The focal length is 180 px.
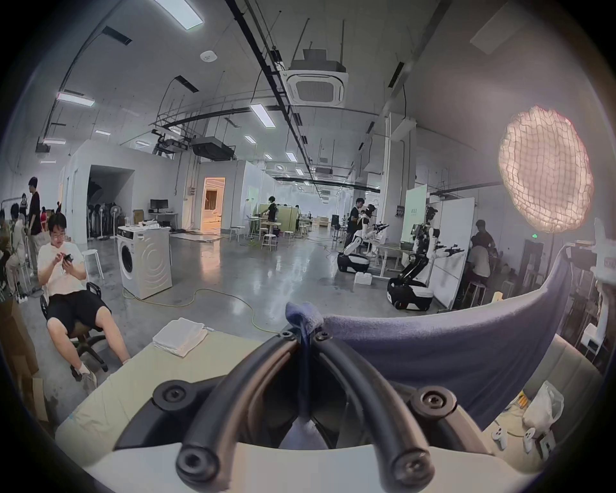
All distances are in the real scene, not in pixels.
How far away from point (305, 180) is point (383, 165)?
300.5 centimetres

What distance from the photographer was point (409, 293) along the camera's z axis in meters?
2.222

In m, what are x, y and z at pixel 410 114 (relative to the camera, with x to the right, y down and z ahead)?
(3.433, -4.439, 4.403)

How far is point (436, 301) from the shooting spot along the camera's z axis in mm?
2503

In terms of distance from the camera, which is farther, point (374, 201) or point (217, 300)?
point (374, 201)

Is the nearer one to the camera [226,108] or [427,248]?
[427,248]

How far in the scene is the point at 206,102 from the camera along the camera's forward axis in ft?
14.607

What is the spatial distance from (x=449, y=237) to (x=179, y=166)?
27.958 feet

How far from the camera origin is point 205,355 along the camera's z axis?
66.7cm

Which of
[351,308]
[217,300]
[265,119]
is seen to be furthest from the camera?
[265,119]

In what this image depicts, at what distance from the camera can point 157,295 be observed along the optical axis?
5.763 ft

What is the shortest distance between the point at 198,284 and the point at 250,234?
4422 mm

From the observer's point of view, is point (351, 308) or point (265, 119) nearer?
point (351, 308)

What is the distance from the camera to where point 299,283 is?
3.043 meters

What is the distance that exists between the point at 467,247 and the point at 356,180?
5760 millimetres

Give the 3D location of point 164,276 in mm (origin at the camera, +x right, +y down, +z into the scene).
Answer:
(-1880, 392, 1889)

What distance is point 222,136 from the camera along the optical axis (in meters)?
5.666

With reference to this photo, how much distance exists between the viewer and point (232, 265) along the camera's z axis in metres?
3.521

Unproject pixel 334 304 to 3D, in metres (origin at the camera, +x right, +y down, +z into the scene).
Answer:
(0.369, 0.803, 2.408)

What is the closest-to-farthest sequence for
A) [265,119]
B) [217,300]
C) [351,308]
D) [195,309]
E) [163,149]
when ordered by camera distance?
[195,309] → [217,300] → [351,308] → [265,119] → [163,149]

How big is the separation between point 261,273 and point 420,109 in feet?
21.635

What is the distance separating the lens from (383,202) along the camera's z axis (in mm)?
5479

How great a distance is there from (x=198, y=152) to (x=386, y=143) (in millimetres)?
6700
